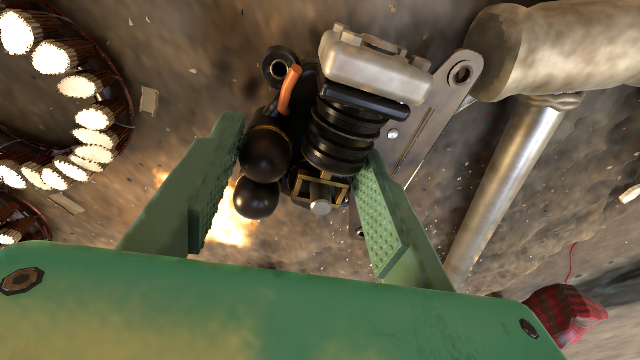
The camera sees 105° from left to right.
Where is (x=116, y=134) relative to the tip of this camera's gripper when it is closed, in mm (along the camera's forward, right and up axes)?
(2, -111, 5)

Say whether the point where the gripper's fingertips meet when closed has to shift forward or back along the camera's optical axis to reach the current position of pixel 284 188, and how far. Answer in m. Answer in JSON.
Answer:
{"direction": "forward", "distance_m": 0.022}

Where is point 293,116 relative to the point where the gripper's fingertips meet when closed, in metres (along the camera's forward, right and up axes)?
(-0.009, -0.004, 0.012)

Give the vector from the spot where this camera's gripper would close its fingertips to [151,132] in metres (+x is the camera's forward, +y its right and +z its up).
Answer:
(0.028, -0.108, 0.011)

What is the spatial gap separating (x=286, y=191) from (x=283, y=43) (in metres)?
0.089

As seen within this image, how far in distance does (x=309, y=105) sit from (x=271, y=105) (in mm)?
21

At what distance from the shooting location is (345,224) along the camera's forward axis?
0.246 metres

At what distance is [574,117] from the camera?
0.183 meters

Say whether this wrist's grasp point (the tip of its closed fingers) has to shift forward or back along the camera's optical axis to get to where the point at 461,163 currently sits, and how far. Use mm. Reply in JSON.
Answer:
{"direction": "forward", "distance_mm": 62}

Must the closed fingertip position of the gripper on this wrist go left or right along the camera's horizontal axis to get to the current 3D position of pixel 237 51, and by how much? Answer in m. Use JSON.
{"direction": "left", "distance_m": 0.039}

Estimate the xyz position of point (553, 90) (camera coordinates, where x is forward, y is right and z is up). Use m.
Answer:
(0.127, 0.121, 0.046)

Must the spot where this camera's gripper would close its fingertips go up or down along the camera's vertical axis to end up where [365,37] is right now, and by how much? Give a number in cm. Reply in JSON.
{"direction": "up", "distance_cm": 3.2}

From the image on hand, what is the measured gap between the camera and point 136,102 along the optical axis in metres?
0.159

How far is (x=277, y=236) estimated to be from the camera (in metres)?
0.251

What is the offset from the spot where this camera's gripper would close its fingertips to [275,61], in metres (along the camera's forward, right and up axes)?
(-0.026, -0.011, 0.034)

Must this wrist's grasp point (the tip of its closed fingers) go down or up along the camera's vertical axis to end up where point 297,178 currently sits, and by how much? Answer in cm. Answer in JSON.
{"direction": "down", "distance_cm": 2.2}

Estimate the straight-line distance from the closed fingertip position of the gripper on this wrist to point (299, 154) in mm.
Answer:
9

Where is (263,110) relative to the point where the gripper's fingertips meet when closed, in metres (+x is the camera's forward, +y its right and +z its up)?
(-0.004, -0.022, 0.017)

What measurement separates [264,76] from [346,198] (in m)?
0.096

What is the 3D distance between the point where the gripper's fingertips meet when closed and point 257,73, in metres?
0.054
